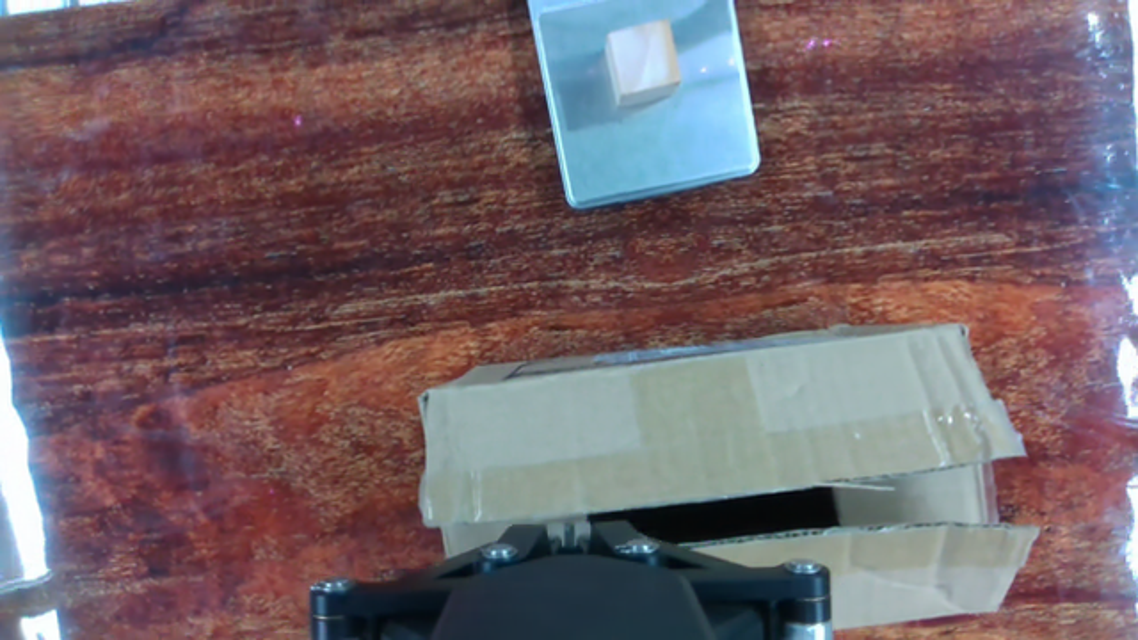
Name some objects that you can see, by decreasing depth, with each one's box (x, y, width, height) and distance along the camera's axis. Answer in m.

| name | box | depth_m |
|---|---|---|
| clear plastic tray | [530, 0, 229, 208] | 0.428 |
| wooden cube | [606, 20, 75, 87] | 0.392 |
| cardboard box | [421, 325, 617, 304] | 0.282 |

